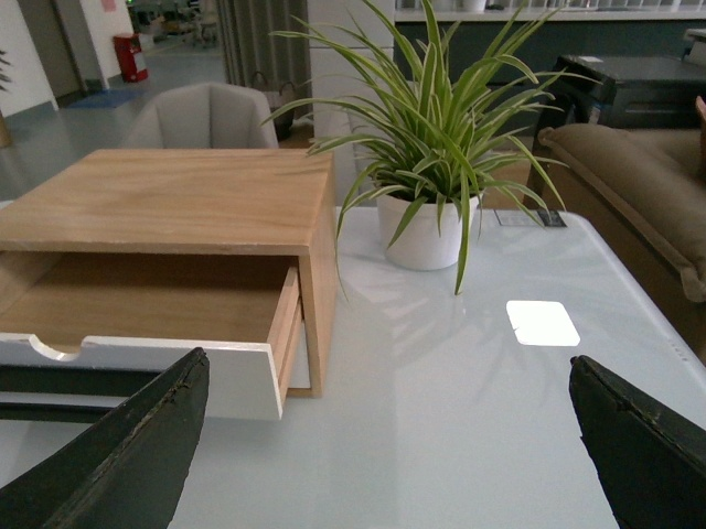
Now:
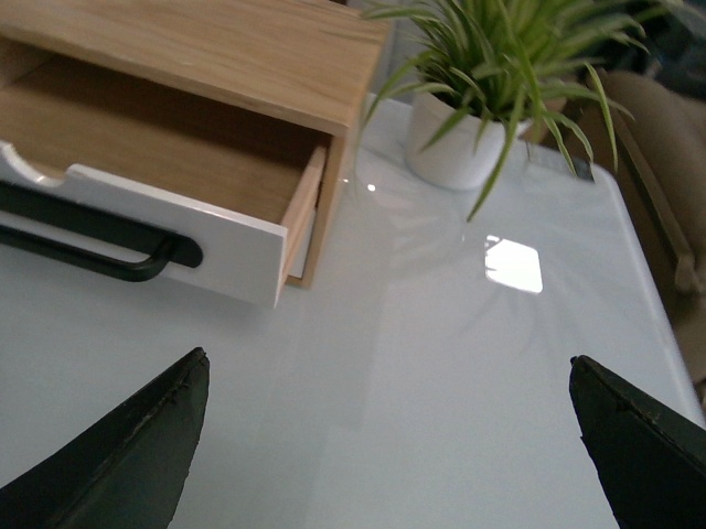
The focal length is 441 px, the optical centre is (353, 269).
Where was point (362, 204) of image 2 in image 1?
[355, 305]
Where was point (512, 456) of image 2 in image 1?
[560, 514]
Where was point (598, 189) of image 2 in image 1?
[572, 231]
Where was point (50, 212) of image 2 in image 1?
[72, 382]
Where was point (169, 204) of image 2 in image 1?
[167, 349]
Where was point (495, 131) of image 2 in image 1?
[453, 210]
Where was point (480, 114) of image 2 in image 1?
[435, 199]
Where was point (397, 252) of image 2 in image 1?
[397, 340]
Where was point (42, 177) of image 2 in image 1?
[62, 355]
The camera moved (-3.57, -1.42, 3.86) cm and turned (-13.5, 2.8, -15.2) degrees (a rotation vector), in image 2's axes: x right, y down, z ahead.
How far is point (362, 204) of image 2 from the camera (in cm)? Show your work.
Match in image 1: (355, 305)
Lens distortion: small
With the camera's turn undone = (355, 305) rotated by (13.5, -2.8, 15.2) degrees = (338, 198)
Parallax in x = 338 - 362 = -24 px
Pixels from centre = 338 - 353 = -15 px
Depth = (focal length * move right - pixels from centre * move ahead) / parallax = (441 * (-3.57) - (-15) * 3.86) / (-24) = (-1574.37 - (-57.9)) / (-24) = -1516.47 / (-24) = 63.2 cm
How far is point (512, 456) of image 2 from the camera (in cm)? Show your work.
Match in image 1: (560, 514)
Lens distortion: small
With the camera's turn undone = (560, 514) rotated by (13.5, -2.8, 15.2) degrees = (465, 426)
Parallax in x = 465 - 512 = -47 px
Pixels from centre = 465 - 353 = 112 px
Depth = (focal length * move right - pixels from centre * move ahead) / parallax = (441 * (-3.57) - 112 * 3.86) / (-47) = (-1574.37 - 432.32) / (-47) = -2006.69 / (-47) = 42.7 cm
